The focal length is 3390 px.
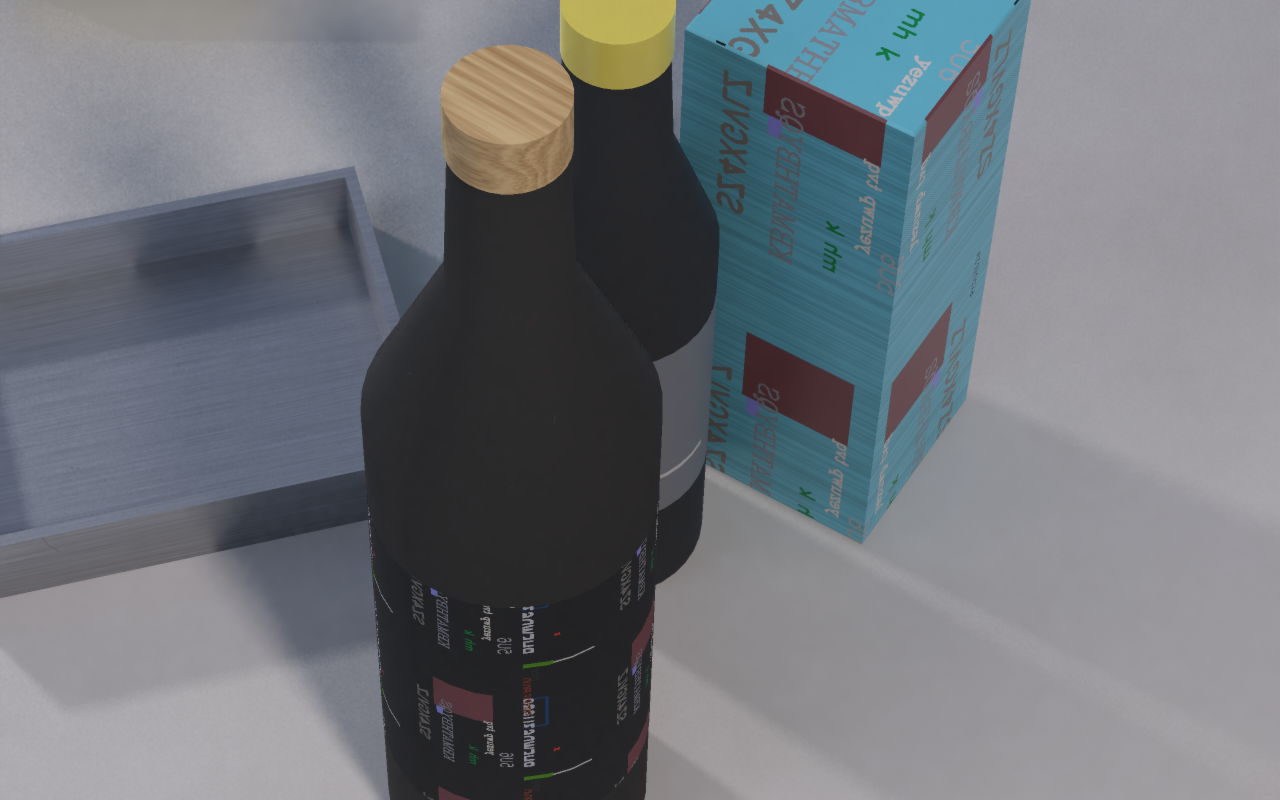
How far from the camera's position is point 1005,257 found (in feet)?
3.691

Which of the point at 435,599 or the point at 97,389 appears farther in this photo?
the point at 97,389

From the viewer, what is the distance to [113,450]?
106.6 centimetres

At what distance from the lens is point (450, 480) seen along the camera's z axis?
0.826 metres

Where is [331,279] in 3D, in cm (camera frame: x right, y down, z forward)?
(-10.1, -3.9, 110.9)

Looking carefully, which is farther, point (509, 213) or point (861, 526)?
point (861, 526)

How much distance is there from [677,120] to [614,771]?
0.292 metres

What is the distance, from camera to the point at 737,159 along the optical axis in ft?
3.119

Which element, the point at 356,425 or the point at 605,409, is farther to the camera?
the point at 356,425

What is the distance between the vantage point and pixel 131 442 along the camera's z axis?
1068 mm

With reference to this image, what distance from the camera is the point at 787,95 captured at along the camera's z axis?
0.918m

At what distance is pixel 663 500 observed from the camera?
100.8 centimetres

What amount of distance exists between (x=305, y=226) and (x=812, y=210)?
0.765 feet

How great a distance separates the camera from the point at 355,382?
108.4 cm

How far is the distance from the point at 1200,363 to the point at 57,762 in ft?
1.266

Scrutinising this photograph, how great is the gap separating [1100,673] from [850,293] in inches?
5.97

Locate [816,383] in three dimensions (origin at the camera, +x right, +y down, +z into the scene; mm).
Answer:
(52, -5, 1006)
